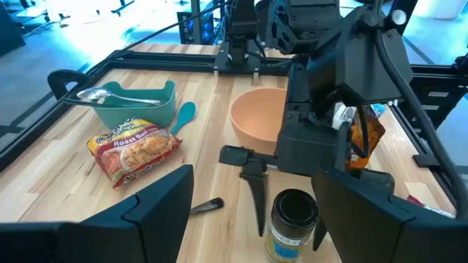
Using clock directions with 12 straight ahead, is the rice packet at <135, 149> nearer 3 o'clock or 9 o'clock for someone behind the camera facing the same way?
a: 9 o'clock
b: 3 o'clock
a

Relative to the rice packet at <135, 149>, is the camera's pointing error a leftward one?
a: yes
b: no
b

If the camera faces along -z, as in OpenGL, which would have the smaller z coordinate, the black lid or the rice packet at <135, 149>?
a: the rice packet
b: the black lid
a

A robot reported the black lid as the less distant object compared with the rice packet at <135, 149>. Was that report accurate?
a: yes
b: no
a

